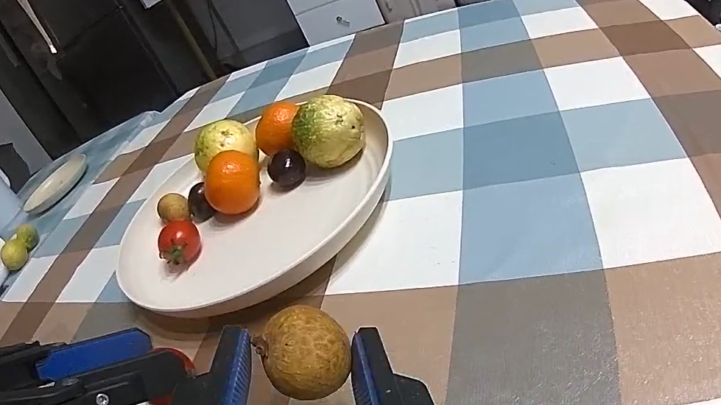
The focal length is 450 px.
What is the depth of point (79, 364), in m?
0.191
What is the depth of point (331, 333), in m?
0.123
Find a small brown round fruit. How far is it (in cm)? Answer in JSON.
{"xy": [306, 361], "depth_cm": 11.7}
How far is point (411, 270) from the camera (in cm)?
20.5
